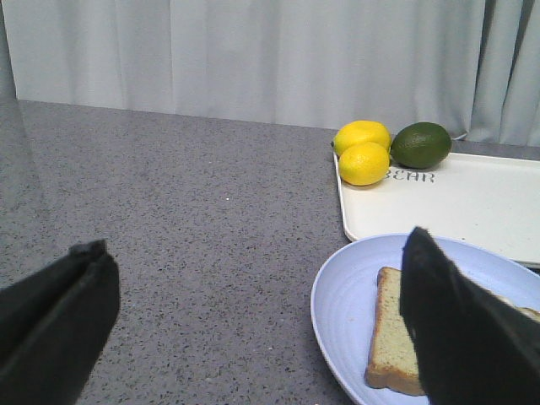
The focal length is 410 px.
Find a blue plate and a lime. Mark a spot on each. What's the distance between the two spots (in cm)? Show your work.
Blue plate: pixel (337, 295), depth ≈ 36.1 cm
Lime: pixel (421, 143), depth ≈ 58.5 cm
Gap across the image ≈ 21.7 cm
Depth gap = 58.5 − 36.1 = 22.4 cm
Distance = √(gap across the image² + depth gap²) = √(21.7² + 22.4²) = 31.2 cm
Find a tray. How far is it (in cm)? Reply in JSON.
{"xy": [472, 203], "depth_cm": 53.8}
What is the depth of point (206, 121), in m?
0.744
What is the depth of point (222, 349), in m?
0.317
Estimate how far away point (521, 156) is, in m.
0.701
